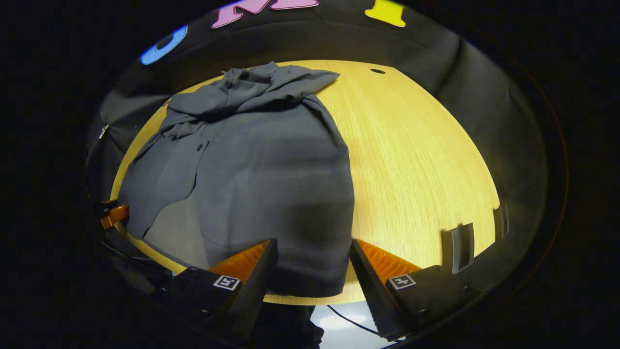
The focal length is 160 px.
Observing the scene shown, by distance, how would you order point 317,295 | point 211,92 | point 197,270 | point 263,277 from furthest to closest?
point 211,92
point 317,295
point 263,277
point 197,270

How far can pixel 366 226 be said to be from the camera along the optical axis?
148 mm

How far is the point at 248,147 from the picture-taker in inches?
8.10

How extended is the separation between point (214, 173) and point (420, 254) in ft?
0.941

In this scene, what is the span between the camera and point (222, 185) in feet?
0.574

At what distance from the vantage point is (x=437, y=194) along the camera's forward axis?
159 millimetres

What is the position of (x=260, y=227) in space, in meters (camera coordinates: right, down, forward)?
(-0.052, 0.058, 0.148)

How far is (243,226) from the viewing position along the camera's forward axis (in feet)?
0.489

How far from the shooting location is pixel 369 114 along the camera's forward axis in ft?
0.795

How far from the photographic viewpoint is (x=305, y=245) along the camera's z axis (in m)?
0.137

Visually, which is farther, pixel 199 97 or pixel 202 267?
pixel 199 97

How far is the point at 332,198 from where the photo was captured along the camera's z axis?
0.528 feet

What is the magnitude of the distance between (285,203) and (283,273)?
8.3 centimetres

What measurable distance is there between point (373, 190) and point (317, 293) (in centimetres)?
14.1

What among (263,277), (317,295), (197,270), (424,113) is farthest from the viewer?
(424,113)

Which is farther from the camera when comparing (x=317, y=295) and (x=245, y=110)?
(x=245, y=110)

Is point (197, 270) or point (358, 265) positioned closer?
point (197, 270)

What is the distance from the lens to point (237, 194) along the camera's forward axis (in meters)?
0.168

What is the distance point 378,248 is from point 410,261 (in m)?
0.061

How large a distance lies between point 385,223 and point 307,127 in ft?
0.594

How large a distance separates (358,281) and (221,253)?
14.9cm

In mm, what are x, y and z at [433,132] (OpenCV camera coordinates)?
(242, -104, 221)

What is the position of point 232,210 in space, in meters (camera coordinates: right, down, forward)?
(-0.090, 0.041, 0.159)
